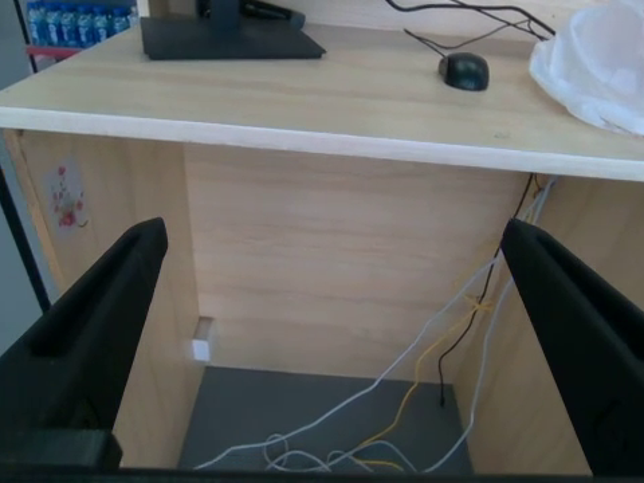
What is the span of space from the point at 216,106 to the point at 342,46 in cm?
28.8

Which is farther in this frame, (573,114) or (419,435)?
(419,435)

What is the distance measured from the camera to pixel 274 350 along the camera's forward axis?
3.960 ft

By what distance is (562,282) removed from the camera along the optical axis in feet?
0.35

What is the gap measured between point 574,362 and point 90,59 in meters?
0.57

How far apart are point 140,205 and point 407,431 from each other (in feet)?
2.91

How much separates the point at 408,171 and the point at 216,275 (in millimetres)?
503

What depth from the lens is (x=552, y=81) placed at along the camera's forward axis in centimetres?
47.8

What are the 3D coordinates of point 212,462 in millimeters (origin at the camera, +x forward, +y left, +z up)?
(1052, 271, -544)

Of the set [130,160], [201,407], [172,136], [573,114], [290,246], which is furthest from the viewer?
[201,407]

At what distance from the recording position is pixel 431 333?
3.750ft

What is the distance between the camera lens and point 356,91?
469mm

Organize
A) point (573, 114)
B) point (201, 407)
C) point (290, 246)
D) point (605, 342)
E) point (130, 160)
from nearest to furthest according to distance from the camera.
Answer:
point (605, 342), point (573, 114), point (130, 160), point (290, 246), point (201, 407)

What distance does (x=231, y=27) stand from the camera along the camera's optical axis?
583mm

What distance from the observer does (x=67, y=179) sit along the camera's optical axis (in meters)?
0.46

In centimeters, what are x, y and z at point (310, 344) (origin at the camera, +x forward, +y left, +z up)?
(118.3, 3.5, -27.9)

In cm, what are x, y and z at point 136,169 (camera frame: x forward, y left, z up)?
(63.1, 27.4, 10.5)

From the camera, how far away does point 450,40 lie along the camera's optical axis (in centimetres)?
71.8

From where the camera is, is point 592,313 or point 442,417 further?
point 442,417

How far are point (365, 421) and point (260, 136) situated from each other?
3.184ft

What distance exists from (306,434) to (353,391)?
17.3 cm

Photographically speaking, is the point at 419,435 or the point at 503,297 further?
the point at 419,435

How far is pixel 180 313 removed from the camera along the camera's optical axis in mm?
936
